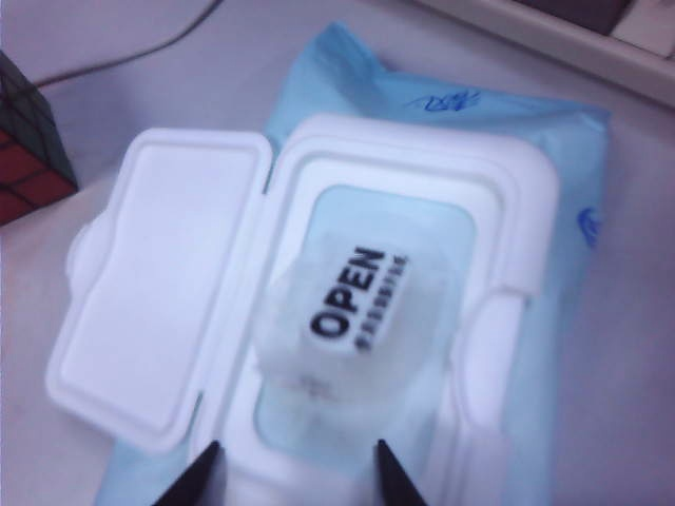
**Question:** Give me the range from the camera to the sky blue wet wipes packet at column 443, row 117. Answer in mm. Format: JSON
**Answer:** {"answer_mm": 172}

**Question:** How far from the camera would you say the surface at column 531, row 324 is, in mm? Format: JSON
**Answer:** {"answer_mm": 118}

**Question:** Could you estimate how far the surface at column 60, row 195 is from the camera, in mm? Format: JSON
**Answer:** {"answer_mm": 208}

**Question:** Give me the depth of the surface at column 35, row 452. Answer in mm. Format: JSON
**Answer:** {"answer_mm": 175}

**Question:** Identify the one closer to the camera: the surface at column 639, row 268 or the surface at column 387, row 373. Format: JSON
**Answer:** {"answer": "surface at column 387, row 373"}

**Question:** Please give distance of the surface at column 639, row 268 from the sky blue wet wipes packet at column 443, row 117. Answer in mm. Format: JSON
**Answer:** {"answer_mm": 93}

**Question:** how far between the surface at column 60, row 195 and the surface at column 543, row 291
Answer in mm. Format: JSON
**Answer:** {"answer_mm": 196}

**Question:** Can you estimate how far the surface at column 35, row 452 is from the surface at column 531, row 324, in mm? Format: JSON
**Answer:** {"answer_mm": 178}

